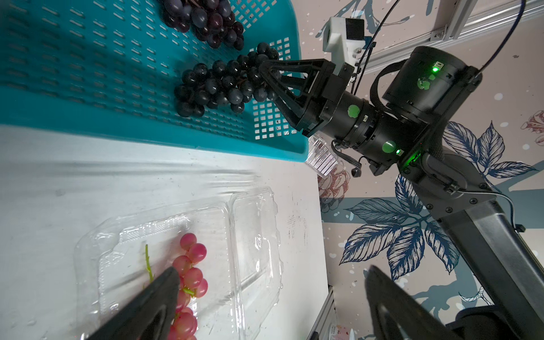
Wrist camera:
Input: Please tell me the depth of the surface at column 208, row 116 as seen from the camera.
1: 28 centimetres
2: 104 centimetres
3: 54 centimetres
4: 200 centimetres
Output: 1
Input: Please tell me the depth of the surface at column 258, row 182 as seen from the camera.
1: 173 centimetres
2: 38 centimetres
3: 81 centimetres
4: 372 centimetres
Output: 2
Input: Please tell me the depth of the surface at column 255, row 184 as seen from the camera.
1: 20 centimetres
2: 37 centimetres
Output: 2
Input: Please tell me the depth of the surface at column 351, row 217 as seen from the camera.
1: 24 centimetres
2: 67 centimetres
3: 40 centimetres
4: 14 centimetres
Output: 2
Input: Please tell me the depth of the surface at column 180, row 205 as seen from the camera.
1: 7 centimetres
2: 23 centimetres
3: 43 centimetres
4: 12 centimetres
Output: 2
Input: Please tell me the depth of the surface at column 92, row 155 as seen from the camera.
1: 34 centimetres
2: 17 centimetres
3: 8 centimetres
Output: 2
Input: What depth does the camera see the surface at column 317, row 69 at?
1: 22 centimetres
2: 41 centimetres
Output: 1
